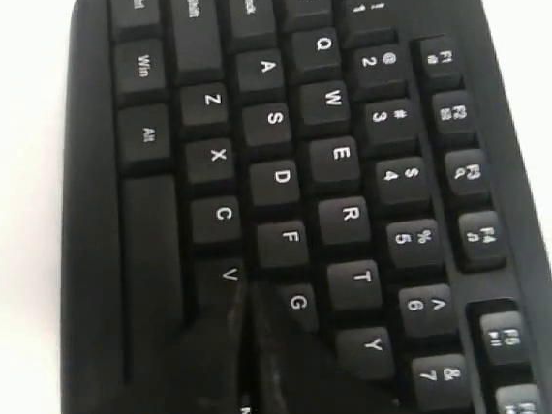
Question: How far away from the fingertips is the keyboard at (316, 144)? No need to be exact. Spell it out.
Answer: six centimetres

